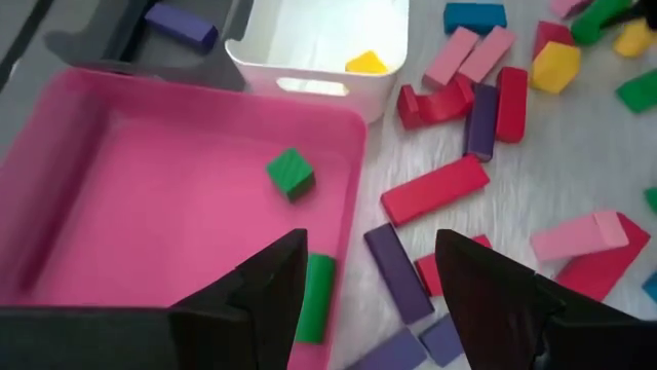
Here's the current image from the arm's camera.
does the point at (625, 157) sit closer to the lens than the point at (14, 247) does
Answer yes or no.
No.

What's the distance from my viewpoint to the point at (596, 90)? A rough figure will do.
About 33 centimeters.

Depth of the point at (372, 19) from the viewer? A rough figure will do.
About 36 centimeters.

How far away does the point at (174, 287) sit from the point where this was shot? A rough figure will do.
About 27 centimeters.

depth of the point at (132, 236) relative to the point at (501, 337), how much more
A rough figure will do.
About 21 centimeters.

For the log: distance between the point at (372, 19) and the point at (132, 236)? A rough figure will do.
About 32 centimeters.

